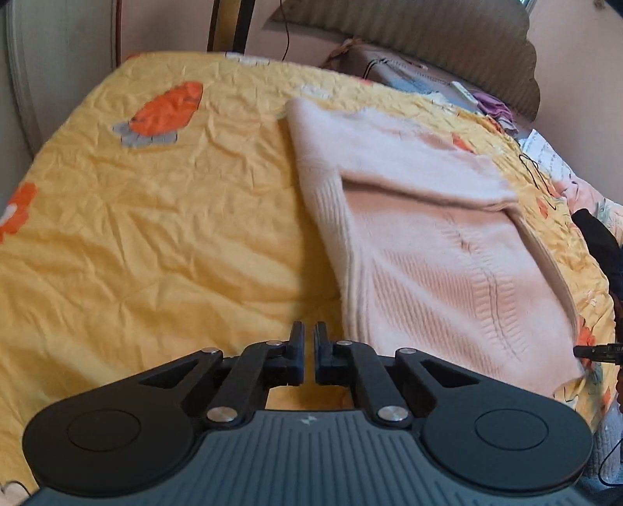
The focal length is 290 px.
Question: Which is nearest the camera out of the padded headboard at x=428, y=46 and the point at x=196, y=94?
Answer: point at x=196, y=94

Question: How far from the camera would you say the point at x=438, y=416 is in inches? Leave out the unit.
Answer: 2

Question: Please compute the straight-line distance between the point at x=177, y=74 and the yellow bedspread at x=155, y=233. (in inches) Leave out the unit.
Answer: 16

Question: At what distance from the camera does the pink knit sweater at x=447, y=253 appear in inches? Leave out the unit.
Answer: 12

